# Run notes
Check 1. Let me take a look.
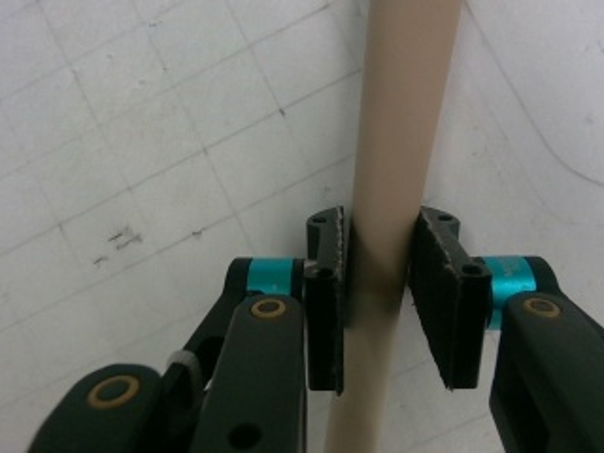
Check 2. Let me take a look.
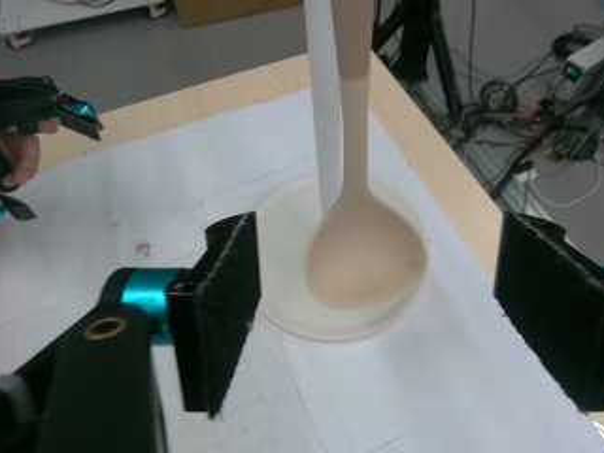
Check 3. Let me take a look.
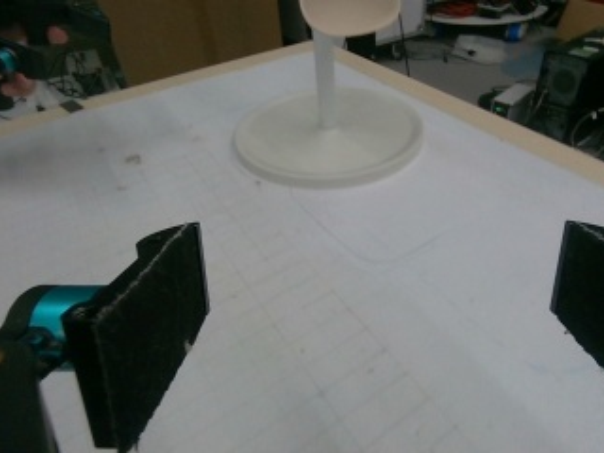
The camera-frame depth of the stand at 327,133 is 45 centimeters.
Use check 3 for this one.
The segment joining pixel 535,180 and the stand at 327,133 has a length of 21 centimeters.
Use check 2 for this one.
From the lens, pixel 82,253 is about 49 centimeters away.
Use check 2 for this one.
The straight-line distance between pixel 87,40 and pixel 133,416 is 215 centimeters.
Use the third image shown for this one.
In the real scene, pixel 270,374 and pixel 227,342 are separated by 4 centimeters, point to point.
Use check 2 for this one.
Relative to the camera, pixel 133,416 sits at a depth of 5 centimeters.
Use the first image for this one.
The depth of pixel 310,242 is 9 centimeters.
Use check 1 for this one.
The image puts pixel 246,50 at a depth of 11 centimeters.
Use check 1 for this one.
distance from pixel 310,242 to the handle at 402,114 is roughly 3 centimeters
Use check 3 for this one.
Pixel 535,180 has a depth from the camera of 36 centimeters.
